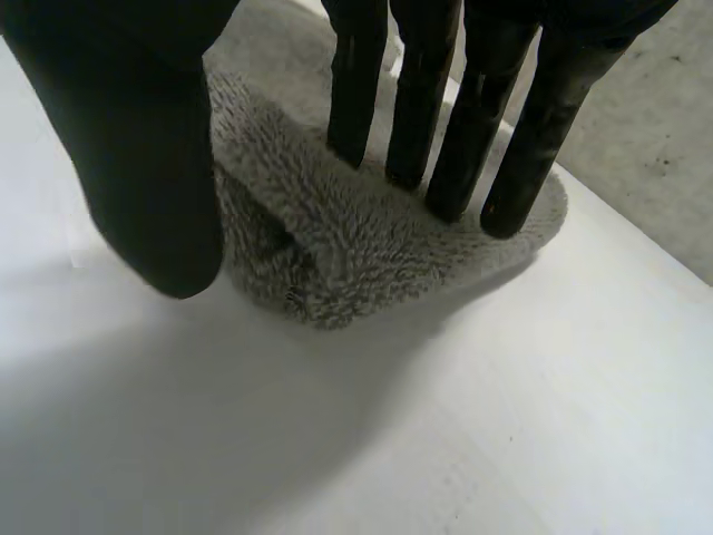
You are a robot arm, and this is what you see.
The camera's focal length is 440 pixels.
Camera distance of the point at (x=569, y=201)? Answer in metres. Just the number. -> 0.536
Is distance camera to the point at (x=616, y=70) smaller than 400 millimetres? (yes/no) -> No.
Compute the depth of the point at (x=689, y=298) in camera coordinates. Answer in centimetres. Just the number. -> 49.0
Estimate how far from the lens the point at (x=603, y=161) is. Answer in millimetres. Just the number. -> 569
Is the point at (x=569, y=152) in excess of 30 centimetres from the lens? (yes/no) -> Yes.
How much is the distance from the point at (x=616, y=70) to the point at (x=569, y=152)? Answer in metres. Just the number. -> 0.108
